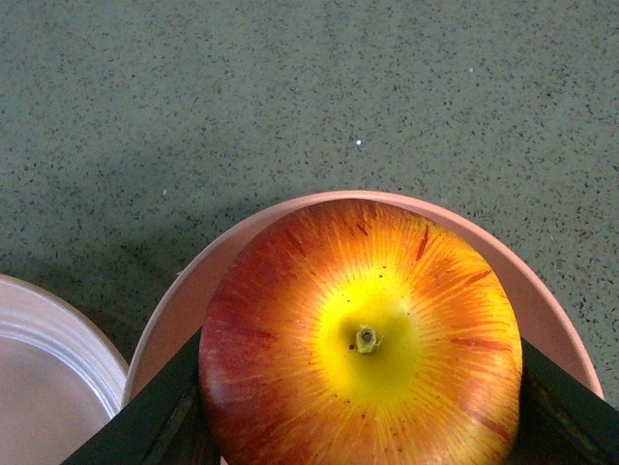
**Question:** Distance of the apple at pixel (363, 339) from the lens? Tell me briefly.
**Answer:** Relative to the camera, the apple at pixel (363, 339) sits at a depth of 7.1 cm.

